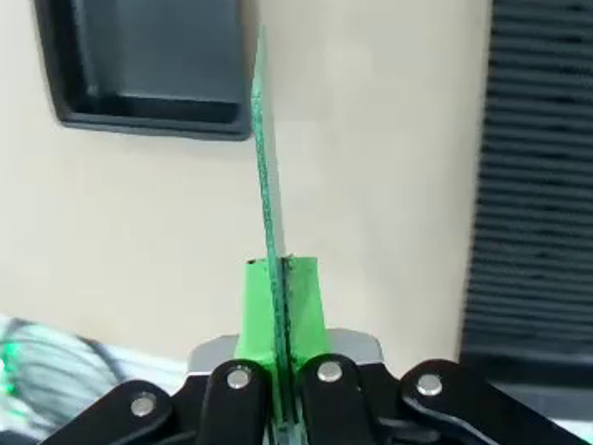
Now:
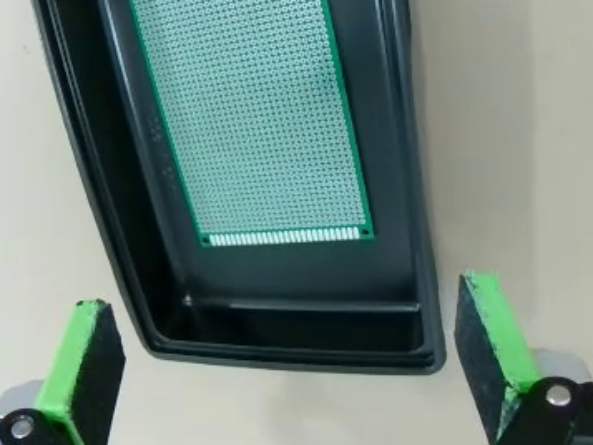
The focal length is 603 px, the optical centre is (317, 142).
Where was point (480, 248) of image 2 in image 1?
[291, 57]
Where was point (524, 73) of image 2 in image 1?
out of view
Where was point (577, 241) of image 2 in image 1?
[360, 58]
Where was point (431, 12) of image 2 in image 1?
out of view
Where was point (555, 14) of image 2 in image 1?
out of view
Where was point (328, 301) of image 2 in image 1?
[187, 93]
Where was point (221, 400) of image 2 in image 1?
[111, 185]
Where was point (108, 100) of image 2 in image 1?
out of view
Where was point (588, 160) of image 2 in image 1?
out of view
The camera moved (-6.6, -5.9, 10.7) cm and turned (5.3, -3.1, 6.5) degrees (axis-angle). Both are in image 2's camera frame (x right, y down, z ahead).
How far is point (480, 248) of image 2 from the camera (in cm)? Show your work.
Same point in image 1: (291, 57)
Lens distortion: too large to triangulate
Depth ≈ 23.6 cm
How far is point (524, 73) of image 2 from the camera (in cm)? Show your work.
Same point in image 1: out of view, so can't triangulate
Depth ≈ 20.7 cm
